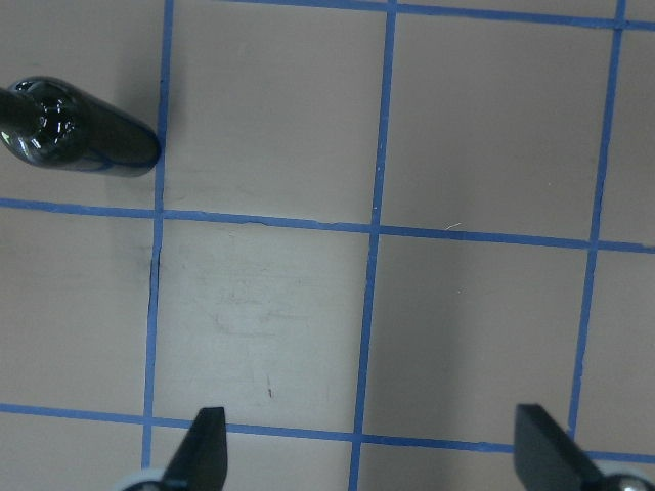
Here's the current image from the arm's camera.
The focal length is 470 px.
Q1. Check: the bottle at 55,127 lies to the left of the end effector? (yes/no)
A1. yes

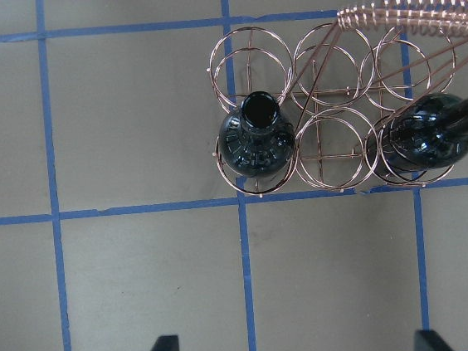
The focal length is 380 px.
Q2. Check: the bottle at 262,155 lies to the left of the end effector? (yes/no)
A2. yes

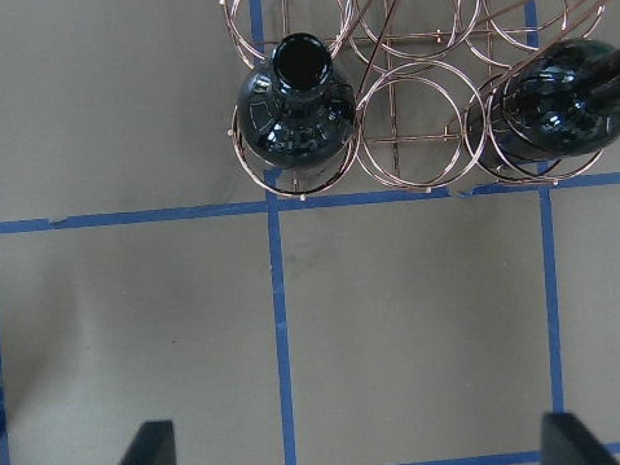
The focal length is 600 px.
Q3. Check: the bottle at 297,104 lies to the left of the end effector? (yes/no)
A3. yes

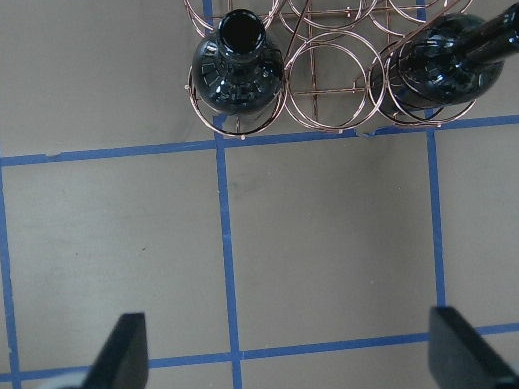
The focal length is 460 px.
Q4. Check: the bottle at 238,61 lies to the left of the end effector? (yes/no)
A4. yes

